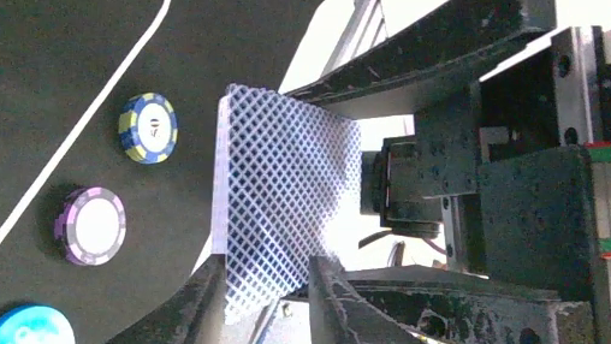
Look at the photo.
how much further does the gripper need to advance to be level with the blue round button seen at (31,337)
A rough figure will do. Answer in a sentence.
It's 0.02 metres.
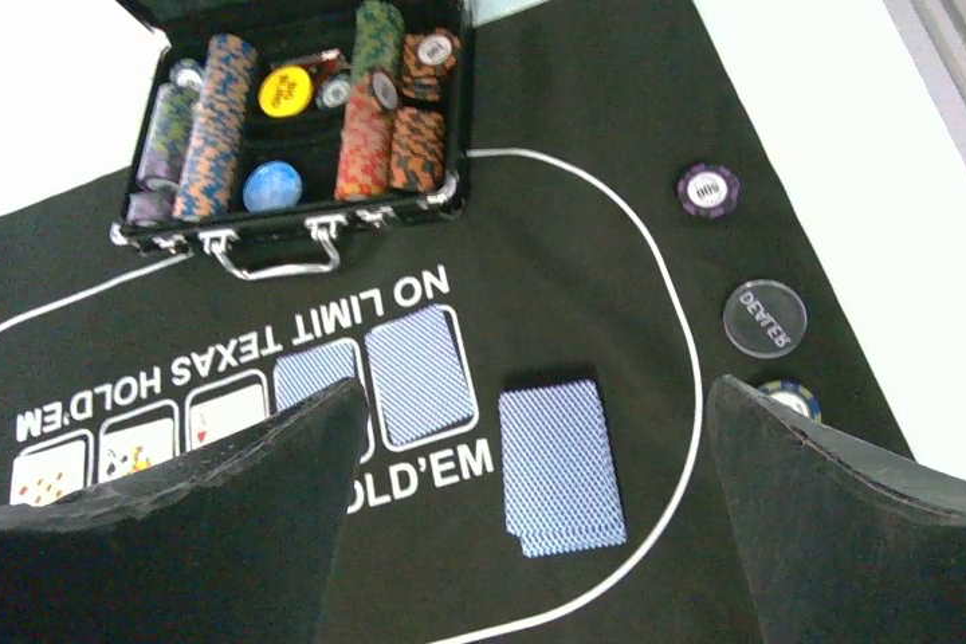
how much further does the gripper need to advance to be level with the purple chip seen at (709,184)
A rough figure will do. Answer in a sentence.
It's 0.25 metres.
